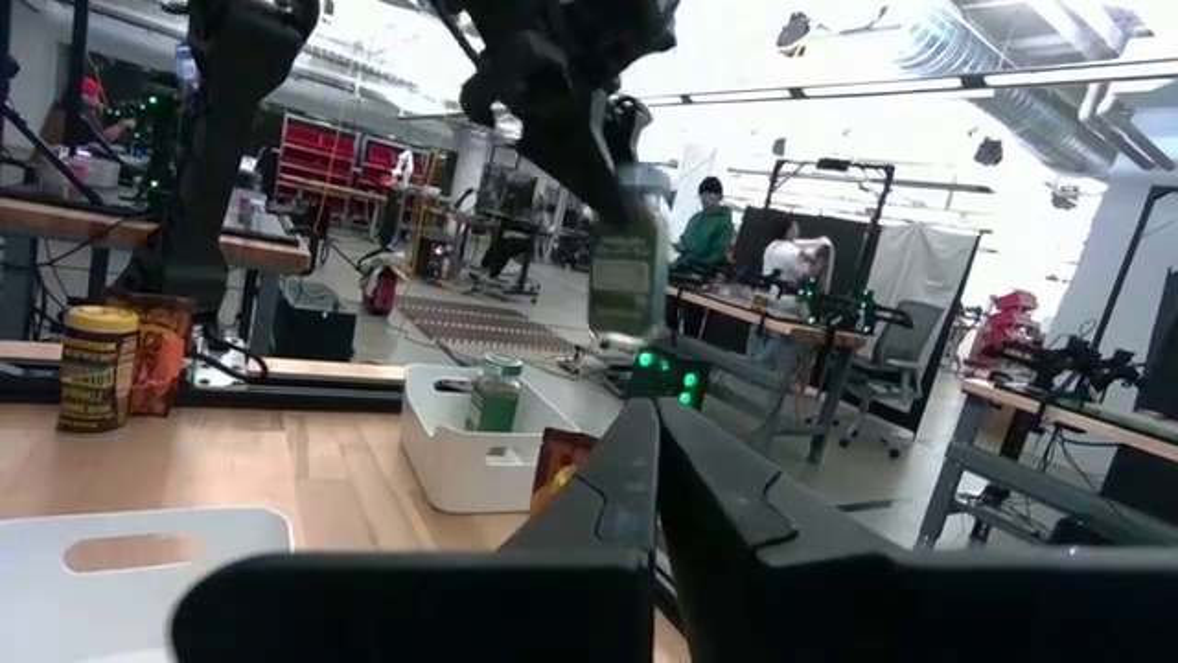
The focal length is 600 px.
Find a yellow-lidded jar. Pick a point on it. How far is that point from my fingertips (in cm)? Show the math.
Where the fingertips would meet: at (645, 429), depth: about 10.9 cm
Yellow-lidded jar: at (100, 343), depth: about 51.1 cm
Ahead = object depth - fingertip depth = 51.1 - 10.9 = 40.2 cm
Right of the fingertips: about -43.1 cm
Down from the fingertips: about -0.5 cm
Straight-line distance = sqrt(ahead^2 + right^2 + down^2) = sqrt(40.2^2 + (-43.1)^2 + (-0.5)^2) = 58.9 cm
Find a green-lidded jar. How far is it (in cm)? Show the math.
Position in the image: (497, 385)
Edges: (472, 389), (519, 399)
Apparent span = sqrt((519 - 472)^2 + (399 - 389)^2) = 48 px
True span: about 5.4 cm
Depth = focal length * true span / apparent span = 600 * 5.4 / 48 = 67.5 cm
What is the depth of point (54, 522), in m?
0.291
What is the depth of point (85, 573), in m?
0.303
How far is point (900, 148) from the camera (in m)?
5.004
